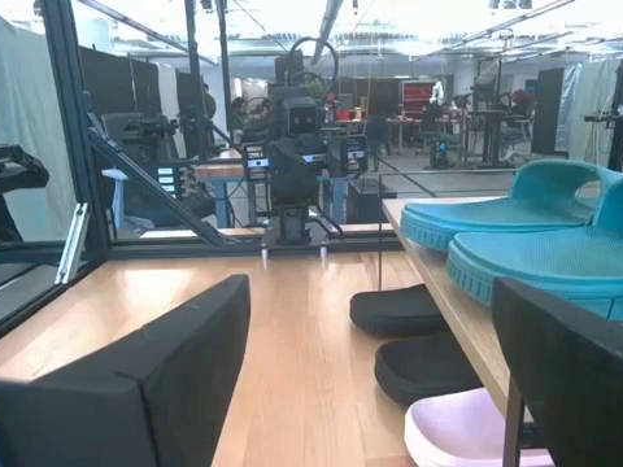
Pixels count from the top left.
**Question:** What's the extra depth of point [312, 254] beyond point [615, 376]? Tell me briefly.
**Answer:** Compared with point [615, 376], point [312, 254] is farther from the lens by 702 millimeters.

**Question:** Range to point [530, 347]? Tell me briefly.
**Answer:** The camera sees point [530, 347] at a depth of 86 millimeters.

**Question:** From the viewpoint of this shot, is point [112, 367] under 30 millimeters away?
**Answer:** No.

